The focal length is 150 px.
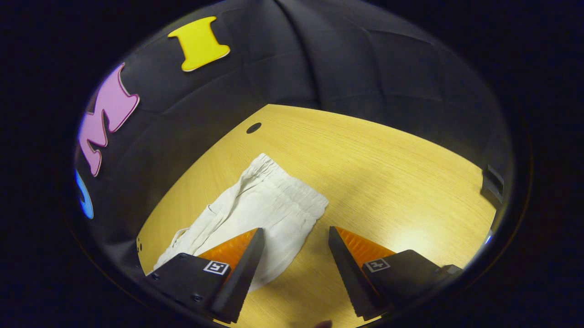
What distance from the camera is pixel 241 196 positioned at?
222 millimetres

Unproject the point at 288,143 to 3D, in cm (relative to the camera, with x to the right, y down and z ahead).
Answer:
(-0.9, -5.4, 28.0)

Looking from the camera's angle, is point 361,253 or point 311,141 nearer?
point 361,253

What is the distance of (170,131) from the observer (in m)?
0.339

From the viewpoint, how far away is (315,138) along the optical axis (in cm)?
25.9

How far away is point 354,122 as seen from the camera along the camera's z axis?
25.0 centimetres

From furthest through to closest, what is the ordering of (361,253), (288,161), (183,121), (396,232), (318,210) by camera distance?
1. (183,121)
2. (288,161)
3. (318,210)
4. (396,232)
5. (361,253)

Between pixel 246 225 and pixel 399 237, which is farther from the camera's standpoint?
pixel 246 225

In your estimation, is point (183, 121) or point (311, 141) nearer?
point (311, 141)

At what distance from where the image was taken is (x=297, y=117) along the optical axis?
0.343 metres

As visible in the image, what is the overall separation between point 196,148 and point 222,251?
0.494 meters

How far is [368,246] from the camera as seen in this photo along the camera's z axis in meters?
0.088

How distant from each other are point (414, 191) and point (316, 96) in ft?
1.913

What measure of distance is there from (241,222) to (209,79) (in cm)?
47.6

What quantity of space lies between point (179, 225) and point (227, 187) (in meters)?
0.199

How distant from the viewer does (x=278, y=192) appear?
0.663 feet

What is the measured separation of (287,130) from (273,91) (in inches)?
13.38

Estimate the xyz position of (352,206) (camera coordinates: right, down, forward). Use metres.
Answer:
(0.070, 0.051, 0.154)

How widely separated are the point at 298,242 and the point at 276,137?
240 millimetres

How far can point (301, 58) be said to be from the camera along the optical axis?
424mm

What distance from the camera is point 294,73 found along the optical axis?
48.2 cm

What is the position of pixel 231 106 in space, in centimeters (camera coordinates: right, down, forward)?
(-22.2, -25.2, 45.4)

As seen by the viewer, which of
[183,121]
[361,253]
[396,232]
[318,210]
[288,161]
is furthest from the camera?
[183,121]
